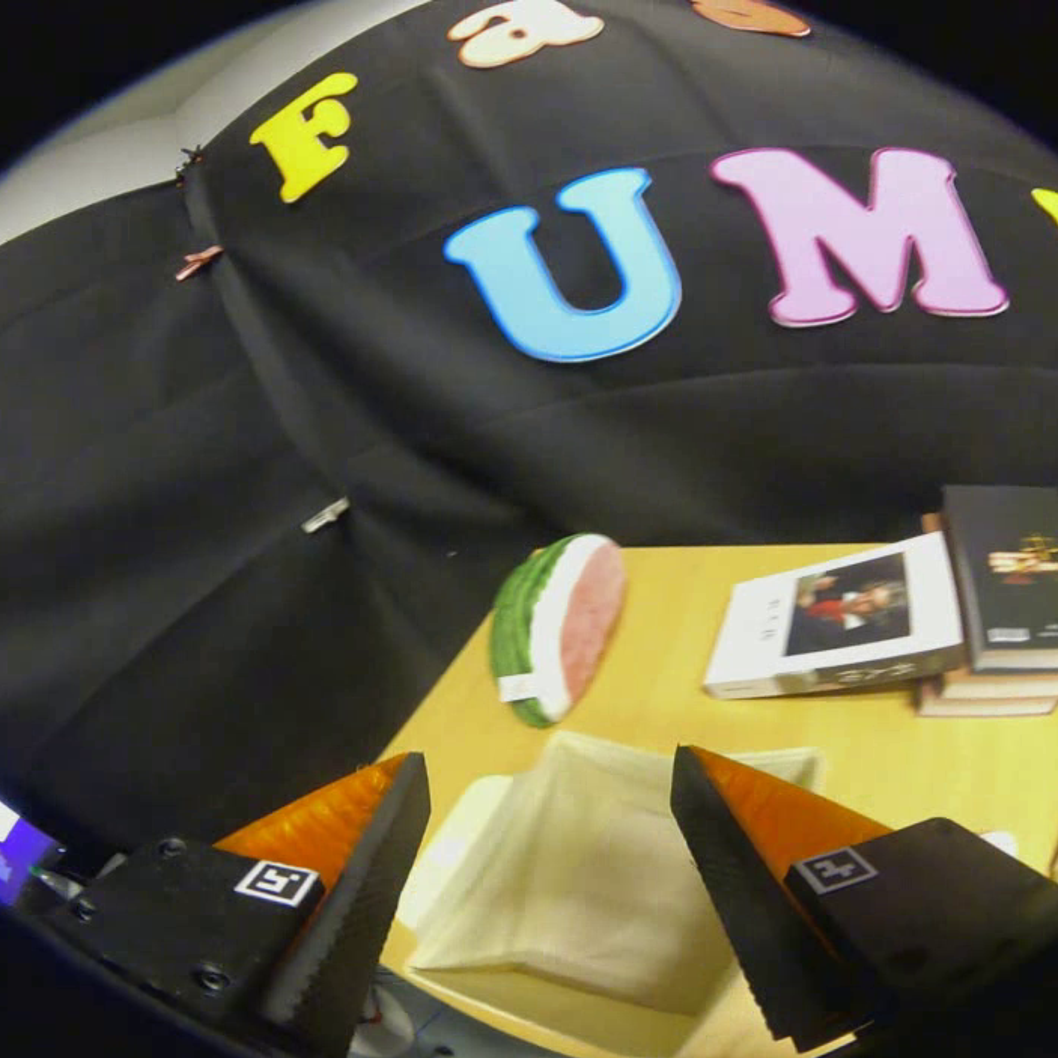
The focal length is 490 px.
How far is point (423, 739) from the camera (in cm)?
65.6
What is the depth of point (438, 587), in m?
1.190
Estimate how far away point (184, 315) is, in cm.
75.2
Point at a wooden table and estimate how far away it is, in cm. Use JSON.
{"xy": [930, 753], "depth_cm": 33.8}
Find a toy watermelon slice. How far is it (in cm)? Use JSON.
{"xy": [560, 625], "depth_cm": 58.8}
